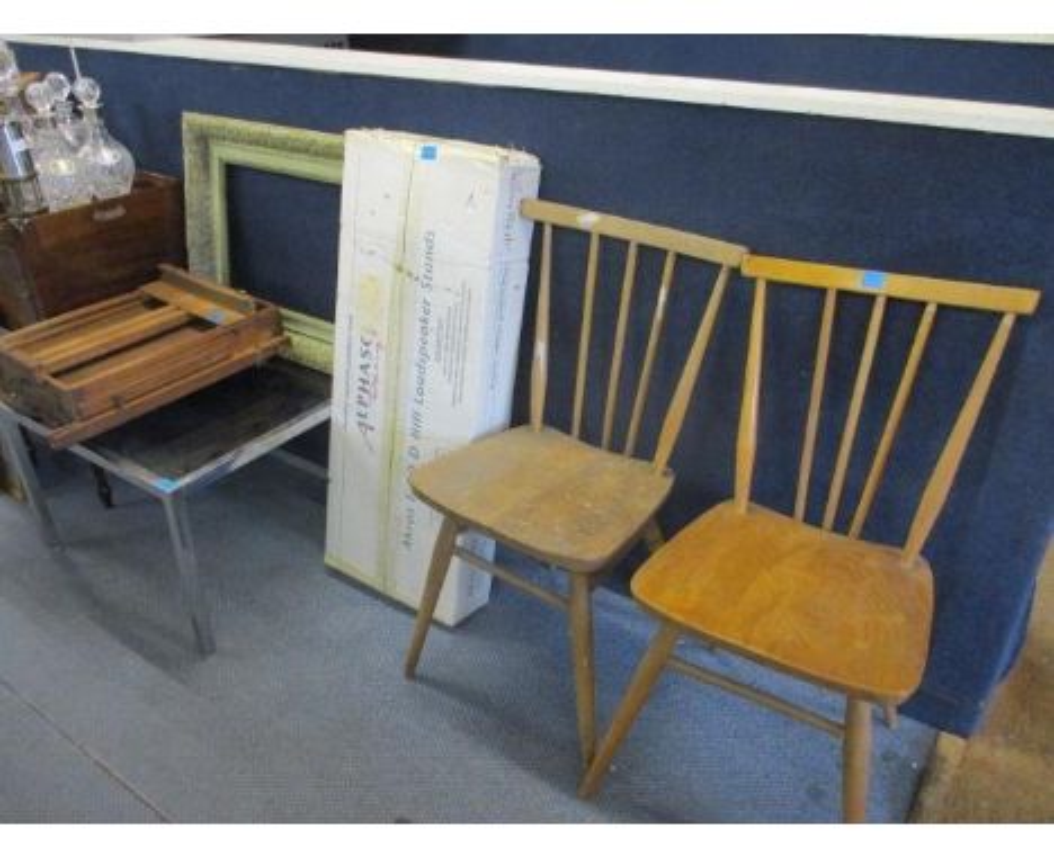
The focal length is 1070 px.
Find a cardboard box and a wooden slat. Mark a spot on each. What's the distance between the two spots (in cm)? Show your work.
Cardboard box: at (422, 343), depth: about 182.2 cm
Wooden slat: at (895, 284), depth: about 151.2 cm
Difference across the image: about 70.2 cm
Depth difference = 182.2 - 151.2 = 31.0 cm
Total distance = sqrt(difference across the image^2 + depth difference^2) = sqrt(70.2^2 + 31.0^2) = 76.7 cm
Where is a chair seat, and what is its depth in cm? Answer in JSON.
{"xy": [796, 599], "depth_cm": 146.5}
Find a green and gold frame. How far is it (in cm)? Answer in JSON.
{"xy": [212, 201], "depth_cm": 216.7}
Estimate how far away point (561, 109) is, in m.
1.710
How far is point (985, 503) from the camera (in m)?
1.628
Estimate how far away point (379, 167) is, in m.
1.786
